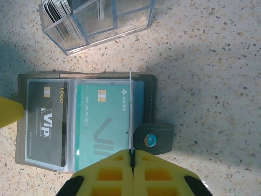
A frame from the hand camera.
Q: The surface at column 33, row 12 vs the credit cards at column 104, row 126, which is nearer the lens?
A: The credit cards at column 104, row 126.
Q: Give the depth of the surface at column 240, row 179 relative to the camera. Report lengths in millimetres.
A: 122 mm.
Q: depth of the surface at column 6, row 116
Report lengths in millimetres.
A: 143 mm.
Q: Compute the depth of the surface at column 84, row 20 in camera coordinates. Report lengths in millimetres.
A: 122 mm.
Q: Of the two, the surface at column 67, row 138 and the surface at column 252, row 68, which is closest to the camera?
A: The surface at column 252, row 68.
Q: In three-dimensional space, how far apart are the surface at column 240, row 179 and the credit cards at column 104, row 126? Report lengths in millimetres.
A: 118 mm.
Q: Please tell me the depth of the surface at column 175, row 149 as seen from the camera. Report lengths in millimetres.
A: 137 mm.
